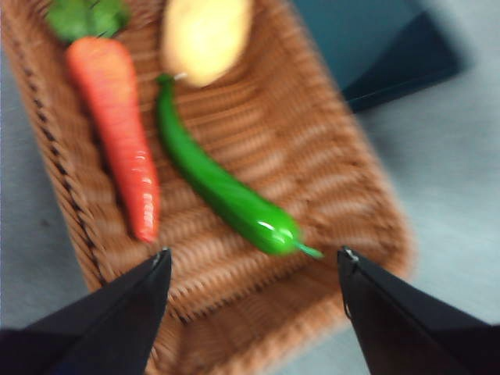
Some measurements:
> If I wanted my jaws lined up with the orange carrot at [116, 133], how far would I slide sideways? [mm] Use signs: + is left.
91
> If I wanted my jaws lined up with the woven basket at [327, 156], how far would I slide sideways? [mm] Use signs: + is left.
-53
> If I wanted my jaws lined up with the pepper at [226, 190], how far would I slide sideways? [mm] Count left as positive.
19
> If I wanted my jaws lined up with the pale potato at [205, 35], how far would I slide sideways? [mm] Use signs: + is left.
35
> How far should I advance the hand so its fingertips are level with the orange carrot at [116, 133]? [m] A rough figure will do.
0.12
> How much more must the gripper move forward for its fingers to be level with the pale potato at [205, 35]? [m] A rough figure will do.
0.15
